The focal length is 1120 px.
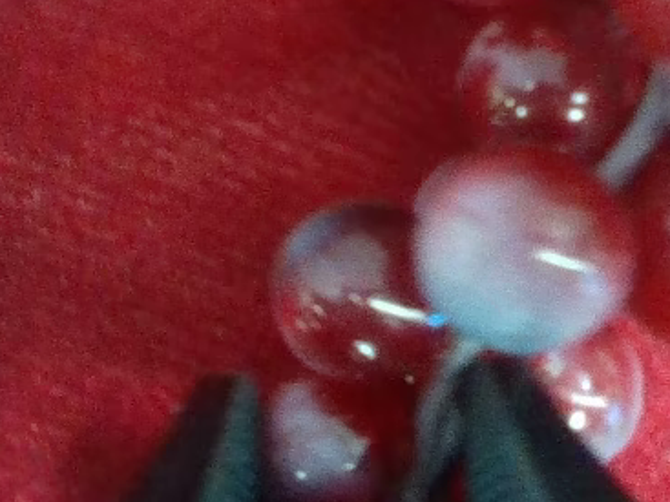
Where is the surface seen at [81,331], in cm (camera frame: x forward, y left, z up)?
(13.9, 3.0, -1.0)

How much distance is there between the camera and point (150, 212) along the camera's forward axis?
13.4cm

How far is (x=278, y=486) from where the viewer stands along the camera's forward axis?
0.12 m

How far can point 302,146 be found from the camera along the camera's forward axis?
0.13 metres

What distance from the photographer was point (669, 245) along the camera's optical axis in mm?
110

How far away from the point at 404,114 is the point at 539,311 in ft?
0.12

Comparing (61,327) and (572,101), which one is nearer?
(572,101)

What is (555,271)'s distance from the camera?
101 mm

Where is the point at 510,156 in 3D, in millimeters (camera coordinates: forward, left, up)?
(104, -16, 9)

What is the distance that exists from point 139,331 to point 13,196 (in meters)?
0.02

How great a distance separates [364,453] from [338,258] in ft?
0.07

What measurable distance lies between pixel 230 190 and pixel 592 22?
0.152 ft

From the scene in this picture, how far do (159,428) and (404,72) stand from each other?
2.12 inches

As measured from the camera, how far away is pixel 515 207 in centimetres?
10.1

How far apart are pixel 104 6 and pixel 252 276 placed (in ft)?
0.12

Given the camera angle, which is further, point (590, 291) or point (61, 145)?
point (61, 145)

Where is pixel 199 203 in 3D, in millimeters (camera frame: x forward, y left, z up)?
(133, 16, 6)

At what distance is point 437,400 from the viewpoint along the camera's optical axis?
121mm

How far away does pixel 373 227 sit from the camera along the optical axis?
119mm

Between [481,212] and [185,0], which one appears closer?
[481,212]

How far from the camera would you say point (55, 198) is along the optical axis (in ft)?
0.44
